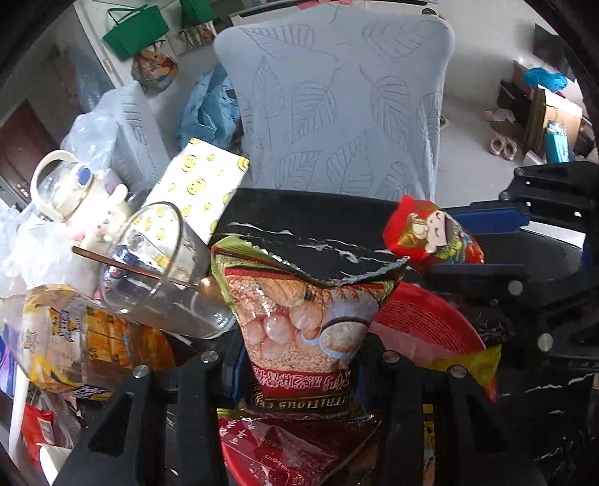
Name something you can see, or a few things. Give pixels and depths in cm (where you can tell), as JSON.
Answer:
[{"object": "red basket", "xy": [425, 322], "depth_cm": 13.0}, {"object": "cereal packet", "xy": [310, 322], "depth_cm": 6.8}, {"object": "glass cup", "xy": [161, 269]}]

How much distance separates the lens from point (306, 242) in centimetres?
23.7

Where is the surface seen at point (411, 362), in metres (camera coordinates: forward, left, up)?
(0.068, -0.039, -0.042)

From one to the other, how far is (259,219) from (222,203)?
0.157ft

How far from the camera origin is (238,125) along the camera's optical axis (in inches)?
51.90

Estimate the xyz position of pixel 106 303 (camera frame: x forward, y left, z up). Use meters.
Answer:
(0.113, 0.130, -0.039)

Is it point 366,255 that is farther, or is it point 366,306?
point 366,255

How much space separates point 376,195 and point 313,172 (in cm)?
13.8

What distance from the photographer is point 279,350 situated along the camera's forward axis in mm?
66

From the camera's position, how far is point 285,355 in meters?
0.066

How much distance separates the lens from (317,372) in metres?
0.066

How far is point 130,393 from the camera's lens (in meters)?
0.048

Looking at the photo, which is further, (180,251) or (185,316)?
(185,316)

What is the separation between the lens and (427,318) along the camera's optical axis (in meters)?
0.129

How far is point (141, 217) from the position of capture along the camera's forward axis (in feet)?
0.511

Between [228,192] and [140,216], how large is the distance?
0.118 metres

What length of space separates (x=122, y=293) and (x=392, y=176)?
1.506 feet
